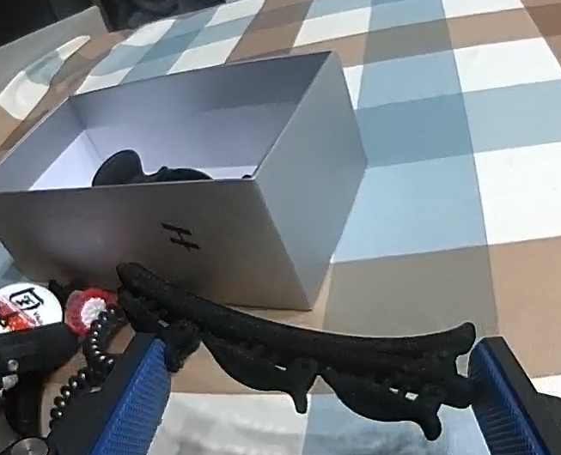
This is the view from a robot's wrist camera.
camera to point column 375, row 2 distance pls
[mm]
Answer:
451 mm.
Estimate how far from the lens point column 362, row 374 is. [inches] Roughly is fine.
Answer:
4 in.
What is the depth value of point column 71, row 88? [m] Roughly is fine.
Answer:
0.55 m.
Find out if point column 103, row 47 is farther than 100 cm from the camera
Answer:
No.
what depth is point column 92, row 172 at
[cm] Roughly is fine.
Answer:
33 cm.
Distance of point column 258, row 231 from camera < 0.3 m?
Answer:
Yes.
